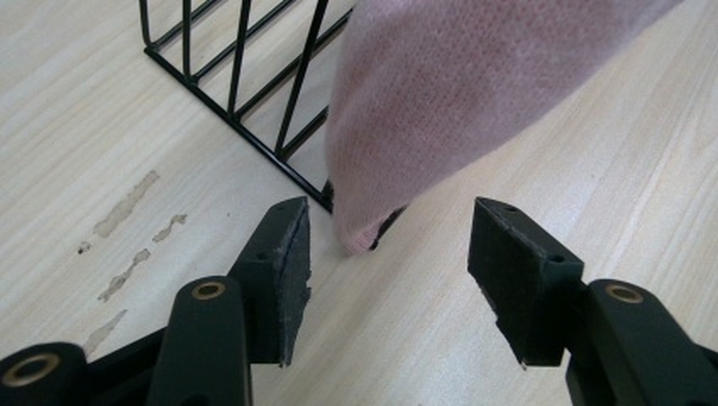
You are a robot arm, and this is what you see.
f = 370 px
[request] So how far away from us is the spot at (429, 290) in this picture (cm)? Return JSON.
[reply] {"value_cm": 17.8}
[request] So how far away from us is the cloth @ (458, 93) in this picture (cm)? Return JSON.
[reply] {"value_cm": 7.5}
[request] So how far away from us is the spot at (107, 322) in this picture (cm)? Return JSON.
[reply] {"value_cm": 16.3}
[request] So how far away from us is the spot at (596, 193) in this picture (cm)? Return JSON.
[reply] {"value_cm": 19.8}
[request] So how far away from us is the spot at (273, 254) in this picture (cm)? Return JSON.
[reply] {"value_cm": 7.5}
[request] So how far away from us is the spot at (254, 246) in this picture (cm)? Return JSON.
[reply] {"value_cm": 7.9}
